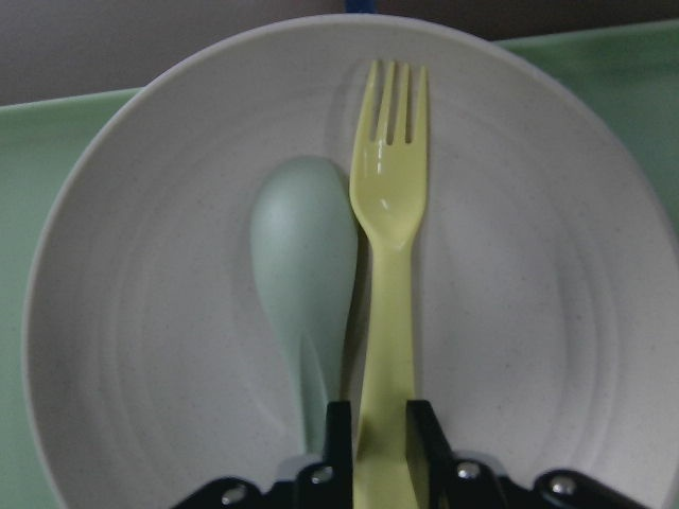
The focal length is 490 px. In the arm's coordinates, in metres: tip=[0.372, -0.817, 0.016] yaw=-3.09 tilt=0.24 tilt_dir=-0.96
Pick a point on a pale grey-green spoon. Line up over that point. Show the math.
Pale grey-green spoon: pixel (302, 266)
Where the gripper would land: (378, 433)
Offset right in the picture ≈ -0.021 m
Offset up in the picture ≈ 0.054 m
Picture right, in the arm's axes = (cos(yaw), sin(yaw)) = (cos(-3.09), sin(-3.09)) = (-0.999, -0.052)
Picture up, in the arm's axes = (-sin(yaw), cos(yaw)) = (0.052, -0.999)
Move = offset right · picture right + offset up · picture up = -0.021 · (-0.999, -0.052) + 0.054 · (0.052, -0.999) = (0.024, -0.053) m
Target = tip + move = (0.372, -0.817) + (0.024, -0.053) = (0.396, -0.870) m
Distance to move = √(0.024² + (-0.053)²) = 0.058 m
Lined up before the move (within 0.02 m)? 0.058 ≥ 0.02, so no
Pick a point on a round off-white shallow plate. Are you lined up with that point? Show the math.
Round off-white shallow plate: pixel (529, 317)
Where the gripper would land: (378, 433)
Offset right in the picture ≈ 0.050 m
Offset up in the picture ≈ 0.036 m
Picture right, in the arm's axes = (cos(yaw), sin(yaw)) = (cos(-3.09), sin(-3.09)) = (-0.999, -0.052)
Picture up, in the arm's axes = (-sin(yaw), cos(yaw)) = (0.052, -0.999)
Move = offset right · picture right + offset up · picture up = 0.050 · (-0.999, -0.052) + 0.036 · (0.052, -0.999) = (-0.048, -0.039) m
Target = tip + move = (0.372, -0.817) + (-0.048, -0.039) = (0.324, -0.856) m
Distance to move = √((-0.048)² + (-0.039)²) = 0.062 m
Lined up (within 0.02 m)? 0.062 ≥ 0.02, so no
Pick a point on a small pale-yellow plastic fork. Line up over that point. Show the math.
Small pale-yellow plastic fork: pixel (388, 212)
Where the gripper would land: (378, 433)
Offset right in the picture ≈ 0.006 m
Offset up in the picture ≈ 0.072 m
Picture right, in the arm's axes = (cos(yaw), sin(yaw)) = (cos(-3.09), sin(-3.09)) = (-0.999, -0.052)
Picture up, in the arm's axes = (-sin(yaw), cos(yaw)) = (0.052, -0.999)
Move = offset right · picture right + offset up · picture up = 0.006 · (-0.999, -0.052) + 0.072 · (0.052, -0.999) = (-0.002, -0.072) m
Target = tip + move = (0.372, -0.817) + (-0.002, -0.072) = (0.370, -0.889) m
Distance to move = √((-0.002)² + (-0.072)²) = 0.072 m
Lined up before the move (within 0.02 m)? 0.072 ≥ 0.02, so no
